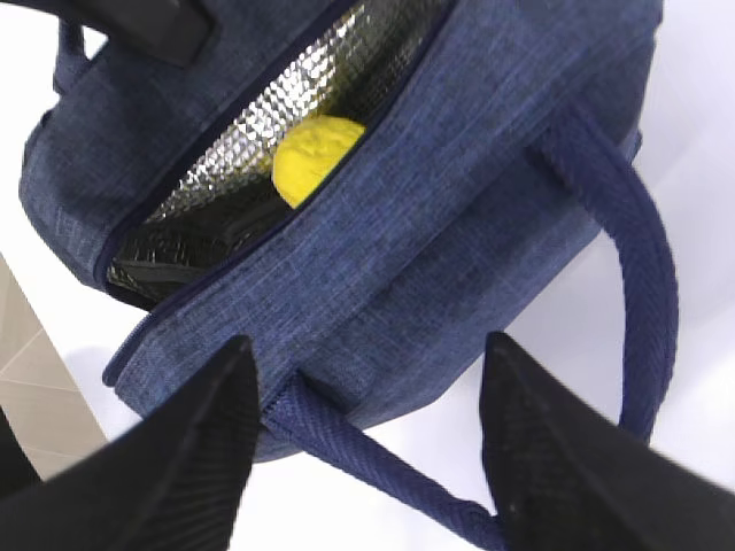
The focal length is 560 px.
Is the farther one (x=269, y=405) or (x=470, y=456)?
(x=470, y=456)

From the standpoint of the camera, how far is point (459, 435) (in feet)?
1.03

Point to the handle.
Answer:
[637,257]

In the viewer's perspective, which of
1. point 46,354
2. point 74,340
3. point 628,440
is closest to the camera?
point 628,440

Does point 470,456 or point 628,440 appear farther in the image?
point 470,456

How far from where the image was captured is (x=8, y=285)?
1400 mm

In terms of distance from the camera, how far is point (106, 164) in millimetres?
209

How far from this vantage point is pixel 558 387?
0.310 feet

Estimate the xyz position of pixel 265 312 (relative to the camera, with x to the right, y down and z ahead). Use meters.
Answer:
(-0.031, 0.017, 0.167)

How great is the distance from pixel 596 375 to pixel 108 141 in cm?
25.4

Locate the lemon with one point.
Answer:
[312,154]

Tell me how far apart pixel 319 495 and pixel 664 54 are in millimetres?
317

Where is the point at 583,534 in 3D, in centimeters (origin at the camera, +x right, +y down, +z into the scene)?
(2.5, 3.3, 6.7)

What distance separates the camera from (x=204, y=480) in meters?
0.09

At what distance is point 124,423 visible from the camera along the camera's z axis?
0.39 metres

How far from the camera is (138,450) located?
77 mm

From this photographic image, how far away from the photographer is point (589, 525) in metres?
0.07

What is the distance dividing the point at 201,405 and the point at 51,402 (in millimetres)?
1452

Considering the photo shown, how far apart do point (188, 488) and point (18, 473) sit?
0.41 metres
